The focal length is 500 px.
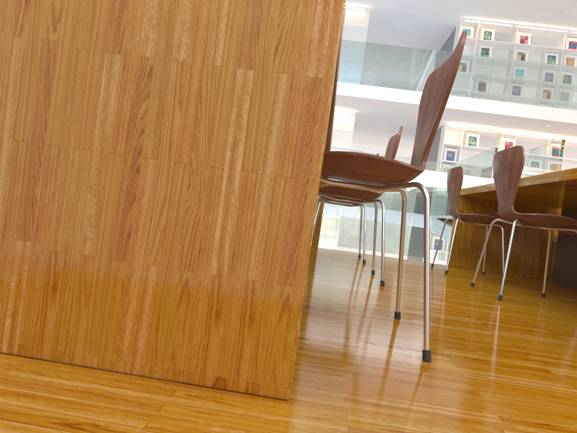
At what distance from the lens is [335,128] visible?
9792mm

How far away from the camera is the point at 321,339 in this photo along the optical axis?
107 cm

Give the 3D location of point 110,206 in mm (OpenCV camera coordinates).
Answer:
(-255, -15, 718)

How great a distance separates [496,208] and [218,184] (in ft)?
11.8

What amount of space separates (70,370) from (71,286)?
118mm

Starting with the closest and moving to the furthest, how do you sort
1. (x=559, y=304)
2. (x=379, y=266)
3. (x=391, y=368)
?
(x=391, y=368), (x=559, y=304), (x=379, y=266)

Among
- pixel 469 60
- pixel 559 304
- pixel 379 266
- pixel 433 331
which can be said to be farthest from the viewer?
pixel 469 60

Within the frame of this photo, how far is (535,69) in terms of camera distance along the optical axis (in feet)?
27.7

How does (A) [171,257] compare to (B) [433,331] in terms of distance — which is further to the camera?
(B) [433,331]

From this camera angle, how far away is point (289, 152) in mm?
699

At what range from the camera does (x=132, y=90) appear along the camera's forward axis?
0.71 m

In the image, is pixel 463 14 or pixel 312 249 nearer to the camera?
pixel 312 249

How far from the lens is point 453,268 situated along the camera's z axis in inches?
148

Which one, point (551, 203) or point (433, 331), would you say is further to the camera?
point (551, 203)

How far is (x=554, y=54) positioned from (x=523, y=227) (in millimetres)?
7296

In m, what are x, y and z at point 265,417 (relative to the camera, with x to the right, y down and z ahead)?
(-0.03, 0.26, 0.64)

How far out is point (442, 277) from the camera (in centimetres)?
291

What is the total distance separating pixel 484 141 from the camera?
35.9 ft

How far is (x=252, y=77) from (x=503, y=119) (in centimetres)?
897

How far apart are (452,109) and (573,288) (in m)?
5.67

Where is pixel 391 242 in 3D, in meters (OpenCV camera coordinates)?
(0.82, 0.21, 3.96)

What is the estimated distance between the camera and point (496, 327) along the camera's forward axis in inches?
59.6

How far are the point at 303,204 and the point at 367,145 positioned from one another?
44.2 ft
